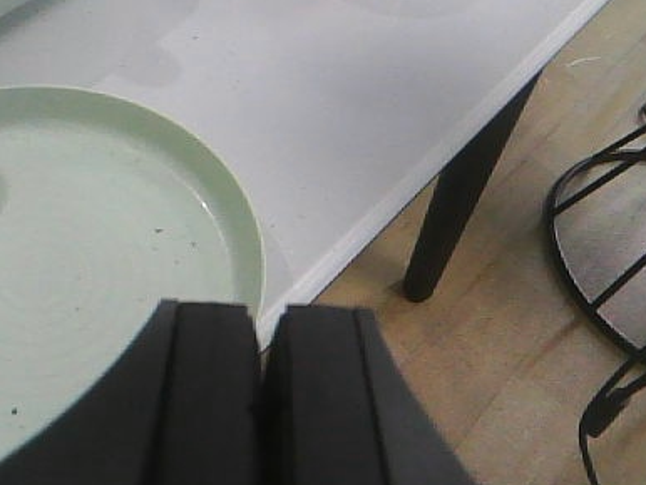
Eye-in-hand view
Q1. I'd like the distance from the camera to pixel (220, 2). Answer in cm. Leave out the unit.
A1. 45.9

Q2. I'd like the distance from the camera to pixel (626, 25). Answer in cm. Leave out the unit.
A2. 189.6

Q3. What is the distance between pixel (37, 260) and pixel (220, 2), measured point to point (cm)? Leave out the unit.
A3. 19.9

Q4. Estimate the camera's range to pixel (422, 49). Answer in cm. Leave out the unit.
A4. 47.1

